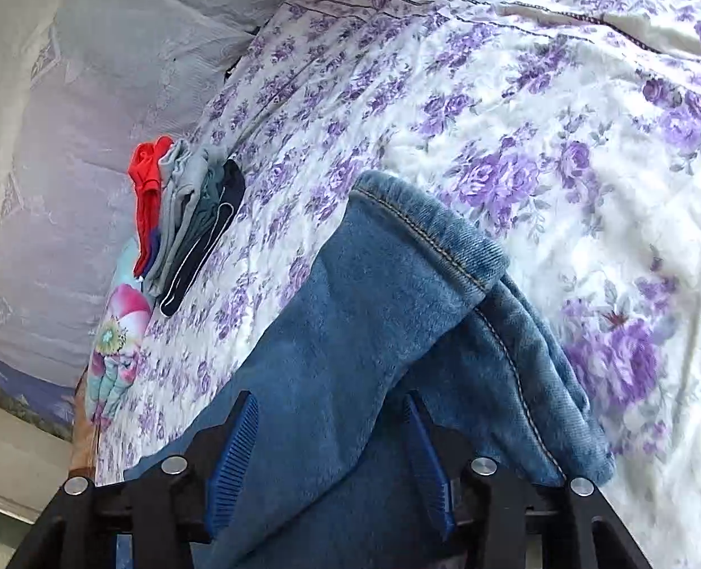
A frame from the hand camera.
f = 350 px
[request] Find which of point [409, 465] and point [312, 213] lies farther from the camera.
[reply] Point [312, 213].
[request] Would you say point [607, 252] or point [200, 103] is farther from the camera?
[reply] Point [200, 103].
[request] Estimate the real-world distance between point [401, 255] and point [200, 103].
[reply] Roughly 746mm.
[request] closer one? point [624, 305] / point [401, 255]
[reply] Point [624, 305].
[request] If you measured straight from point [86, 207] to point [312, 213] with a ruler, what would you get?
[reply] Roughly 860mm.
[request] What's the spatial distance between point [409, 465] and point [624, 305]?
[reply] Roughly 88mm.
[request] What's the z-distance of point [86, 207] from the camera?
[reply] Roughly 753mm.
